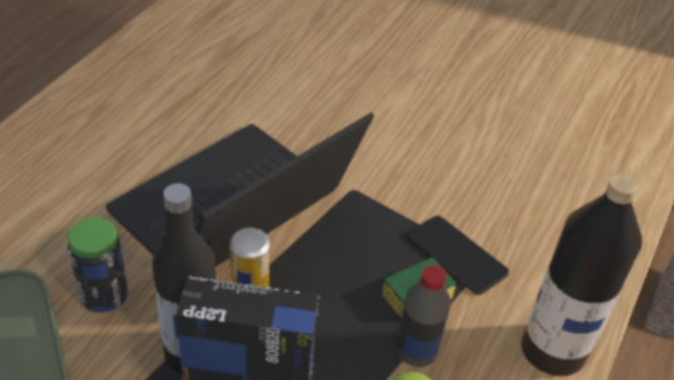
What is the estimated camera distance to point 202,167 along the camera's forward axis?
1.39 m

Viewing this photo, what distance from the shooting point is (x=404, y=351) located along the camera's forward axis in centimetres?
113.9

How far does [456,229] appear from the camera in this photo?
1.33 metres

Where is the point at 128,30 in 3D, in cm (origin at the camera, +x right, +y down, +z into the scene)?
(-41.7, -32.0, 167.7)

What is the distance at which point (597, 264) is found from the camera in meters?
1.00

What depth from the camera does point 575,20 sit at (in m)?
1.79

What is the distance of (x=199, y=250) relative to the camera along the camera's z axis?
0.98 m

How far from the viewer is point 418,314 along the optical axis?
3.531ft

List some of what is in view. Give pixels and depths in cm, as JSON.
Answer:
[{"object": "bottle", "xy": [423, 319], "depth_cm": 107.7}, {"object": "phone", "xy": [458, 254], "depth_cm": 129.0}]

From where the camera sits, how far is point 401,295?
3.904ft

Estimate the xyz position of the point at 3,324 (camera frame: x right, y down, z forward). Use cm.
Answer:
(-46.4, 18.7, 114.2)
